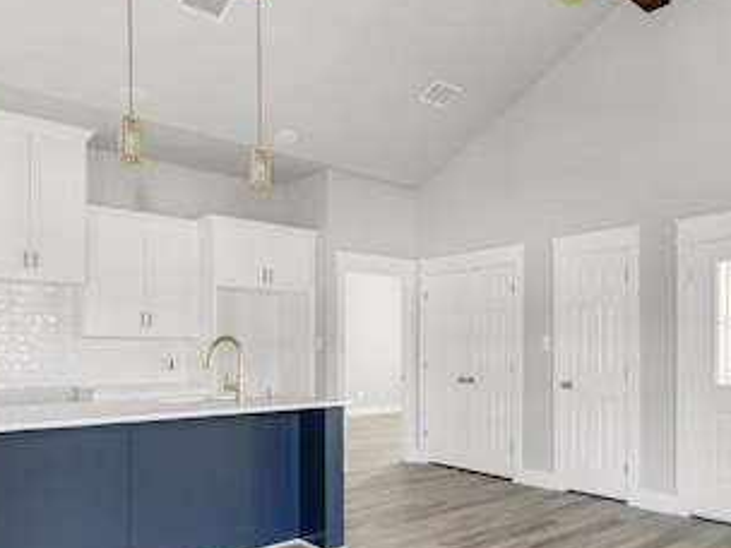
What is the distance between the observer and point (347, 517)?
4.58 meters

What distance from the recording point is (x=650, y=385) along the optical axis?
4465 millimetres

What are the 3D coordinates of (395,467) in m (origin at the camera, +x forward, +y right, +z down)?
(6.33, 0.33, 1.91)

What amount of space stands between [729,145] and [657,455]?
88.0 inches

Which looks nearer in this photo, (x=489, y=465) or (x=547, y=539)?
(x=547, y=539)

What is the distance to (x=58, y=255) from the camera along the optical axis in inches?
214

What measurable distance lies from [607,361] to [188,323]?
141 inches

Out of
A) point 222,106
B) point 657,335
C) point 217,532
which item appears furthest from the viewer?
point 222,106

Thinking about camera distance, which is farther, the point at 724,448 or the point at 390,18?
the point at 390,18

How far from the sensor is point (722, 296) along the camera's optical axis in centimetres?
407

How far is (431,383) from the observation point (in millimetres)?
6539

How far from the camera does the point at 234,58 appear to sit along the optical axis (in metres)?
4.97

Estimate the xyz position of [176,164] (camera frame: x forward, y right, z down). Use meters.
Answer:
(6.56, -1.59, -0.93)

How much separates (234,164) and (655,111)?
3.74 meters

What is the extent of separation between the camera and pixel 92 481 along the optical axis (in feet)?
11.1

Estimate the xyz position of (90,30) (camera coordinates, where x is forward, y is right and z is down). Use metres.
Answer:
(4.58, -1.56, -1.42)

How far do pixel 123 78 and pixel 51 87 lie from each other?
436 millimetres

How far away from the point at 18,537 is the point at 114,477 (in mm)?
439

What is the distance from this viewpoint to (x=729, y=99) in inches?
163

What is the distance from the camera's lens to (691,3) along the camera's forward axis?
4.46m

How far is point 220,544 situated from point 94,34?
3143 millimetres

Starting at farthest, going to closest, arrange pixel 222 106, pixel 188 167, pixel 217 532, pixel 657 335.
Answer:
pixel 188 167, pixel 222 106, pixel 657 335, pixel 217 532

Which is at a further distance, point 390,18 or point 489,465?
point 489,465
